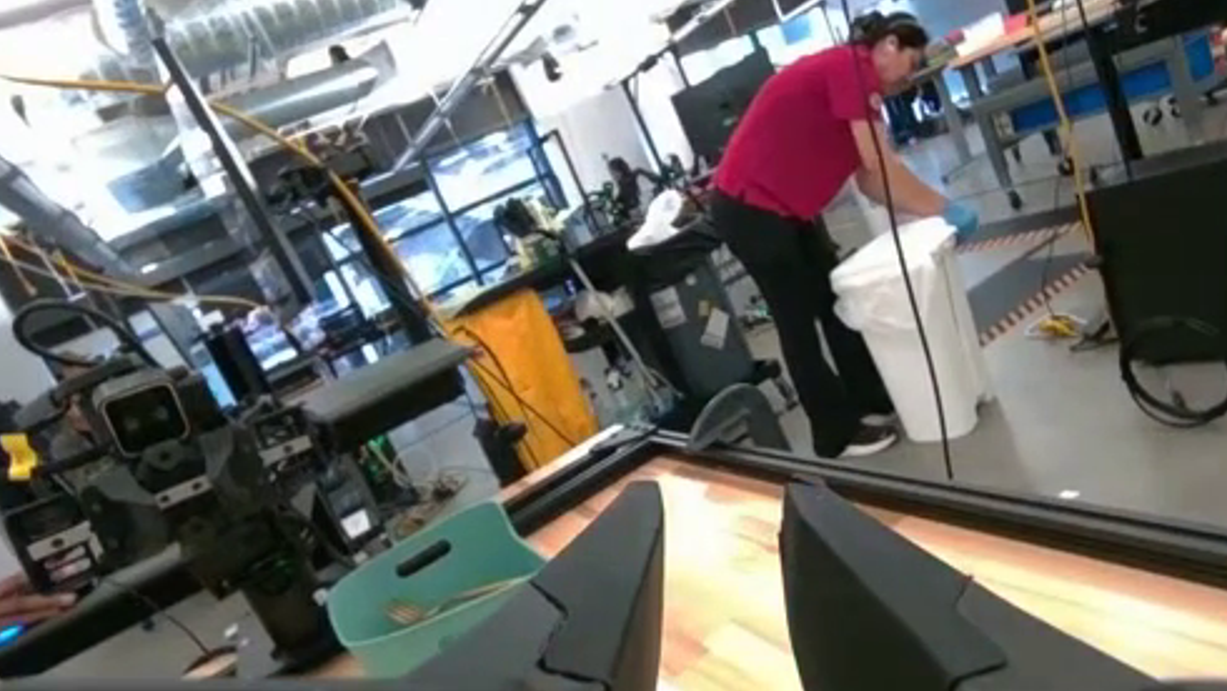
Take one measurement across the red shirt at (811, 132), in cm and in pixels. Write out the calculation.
Actual size ≈ 34.5 cm
Edges: (753, 98), (859, 160)
Apparent size = √((859 − 753)² + (160 − 98)²) = 123 px
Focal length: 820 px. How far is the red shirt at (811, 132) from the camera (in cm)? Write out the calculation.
Depth = focal length × actual size ÷ apparent size = 820 × 34.5 ÷ 123 = 230.0 cm
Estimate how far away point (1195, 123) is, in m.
2.86
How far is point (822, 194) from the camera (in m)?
2.31
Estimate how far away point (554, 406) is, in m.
2.73
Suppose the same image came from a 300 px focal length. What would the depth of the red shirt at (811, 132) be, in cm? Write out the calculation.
Depth = focal length × actual size ÷ apparent size = 300 × 34.5 ÷ 123 = 84.1 cm
